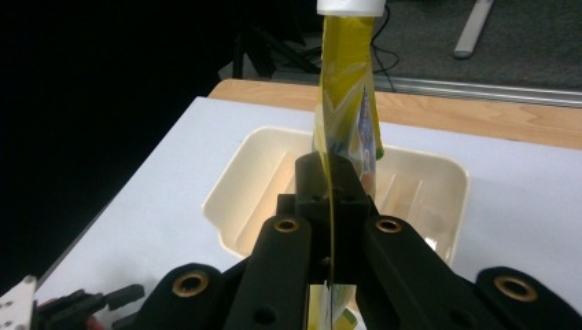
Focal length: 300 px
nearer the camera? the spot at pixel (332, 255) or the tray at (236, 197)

the spot at pixel (332, 255)

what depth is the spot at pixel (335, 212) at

8.0cm

